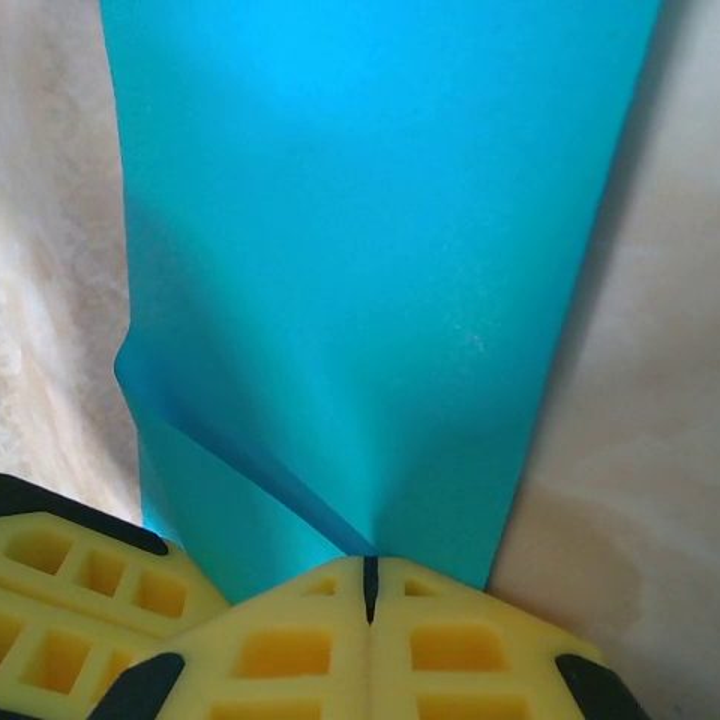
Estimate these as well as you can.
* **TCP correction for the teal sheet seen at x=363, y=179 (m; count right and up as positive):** [-0.001, 0.061]
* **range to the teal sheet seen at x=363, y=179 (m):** 0.075
